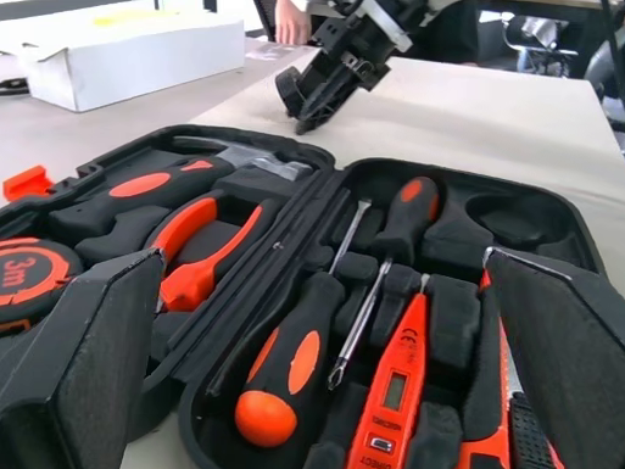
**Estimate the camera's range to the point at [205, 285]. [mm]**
207mm

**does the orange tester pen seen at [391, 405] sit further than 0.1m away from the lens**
yes

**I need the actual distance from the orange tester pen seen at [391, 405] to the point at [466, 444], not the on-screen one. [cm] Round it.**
3cm

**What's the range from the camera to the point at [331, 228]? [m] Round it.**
0.27m

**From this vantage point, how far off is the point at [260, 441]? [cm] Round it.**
16cm

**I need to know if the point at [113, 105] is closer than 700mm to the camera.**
yes

